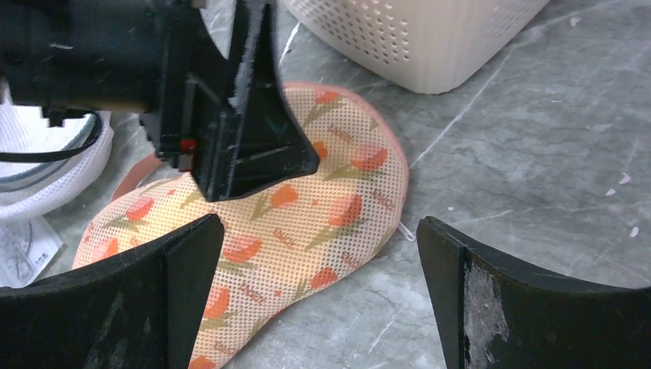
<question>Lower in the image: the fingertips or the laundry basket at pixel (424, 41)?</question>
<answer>The fingertips are lower in the image.</answer>
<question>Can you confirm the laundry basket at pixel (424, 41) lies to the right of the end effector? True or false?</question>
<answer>True</answer>
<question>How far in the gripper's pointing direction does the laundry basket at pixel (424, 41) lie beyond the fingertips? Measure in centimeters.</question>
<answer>Estimated 13.8cm.</answer>
